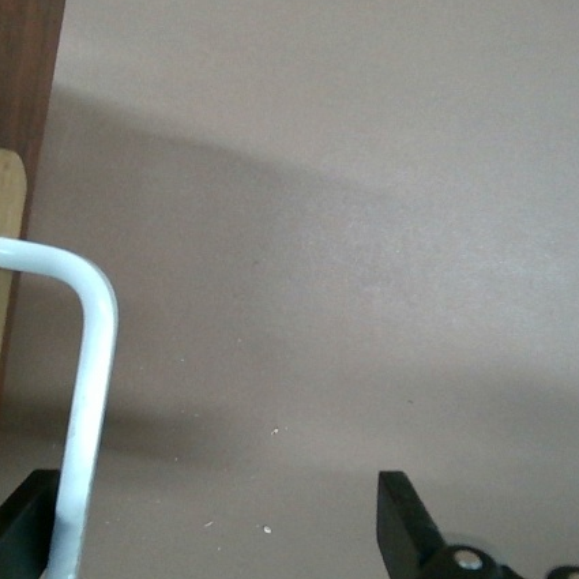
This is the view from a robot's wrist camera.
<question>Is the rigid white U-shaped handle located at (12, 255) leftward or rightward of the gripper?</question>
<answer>left</answer>
